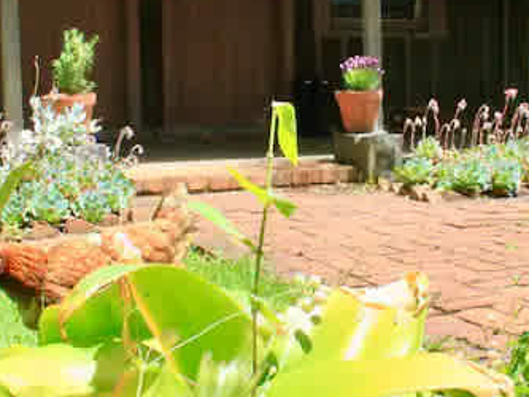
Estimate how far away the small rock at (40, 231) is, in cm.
524.0
